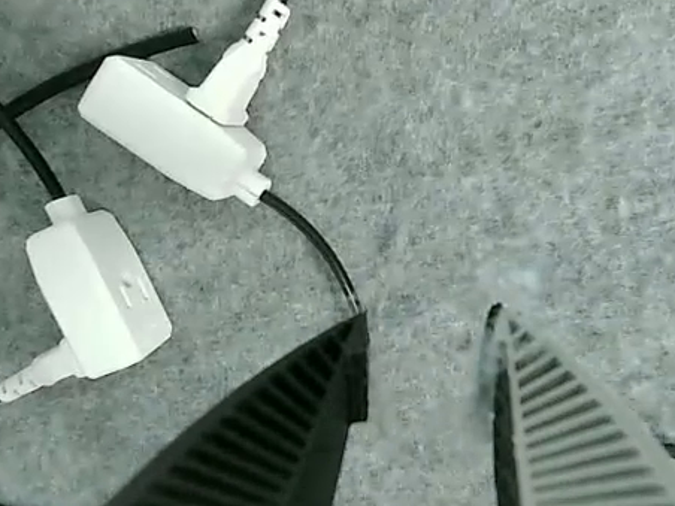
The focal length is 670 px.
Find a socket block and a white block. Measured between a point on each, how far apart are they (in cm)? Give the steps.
Socket block: pixel (170, 130), depth ~ 18.8 cm
White block: pixel (97, 293), depth ~ 20.3 cm
Difference across the image ~ 5.4 cm
Depth difference = 20.3 - 18.8 = 1.5 cm
Distance = sqrt(difference across the image**2 + depth difference**2) = sqrt(5.4**2 + 1.5**2) = 5.6 cm
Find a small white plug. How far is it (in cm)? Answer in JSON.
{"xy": [241, 61], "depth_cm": 19.1}
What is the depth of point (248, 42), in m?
0.192
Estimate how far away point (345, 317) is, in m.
0.224
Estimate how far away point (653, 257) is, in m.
0.206
